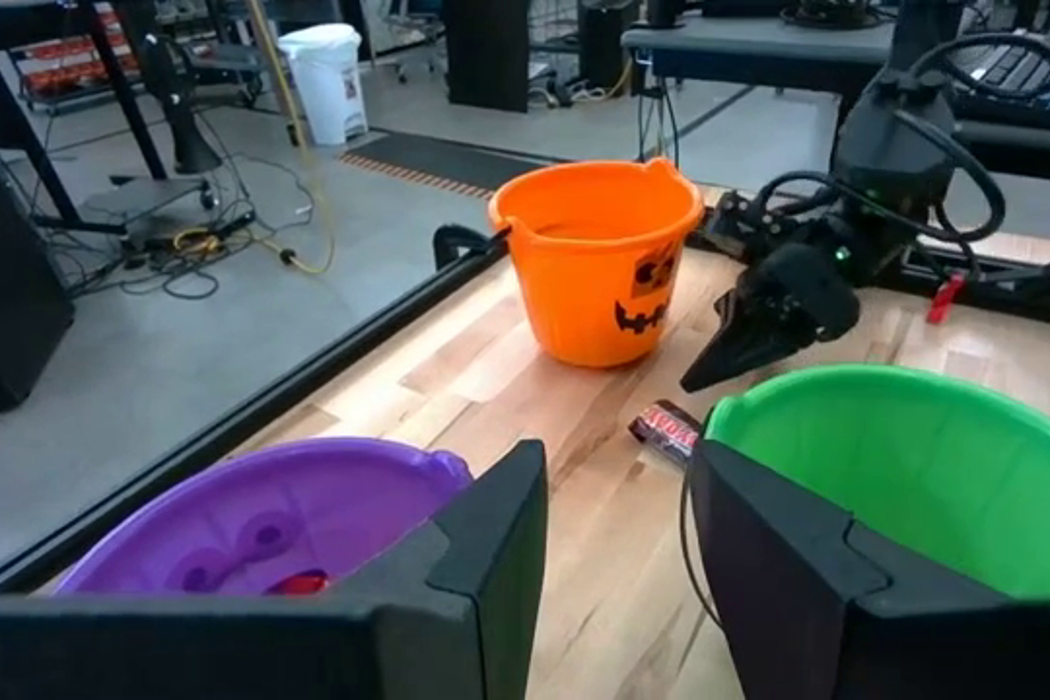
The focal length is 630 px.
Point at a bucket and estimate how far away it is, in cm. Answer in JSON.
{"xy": [599, 216], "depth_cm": 57.2}
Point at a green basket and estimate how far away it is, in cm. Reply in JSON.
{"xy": [949, 465], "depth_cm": 31.5}
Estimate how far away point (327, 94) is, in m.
3.72
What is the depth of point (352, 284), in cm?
245.6
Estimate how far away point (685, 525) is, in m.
0.40
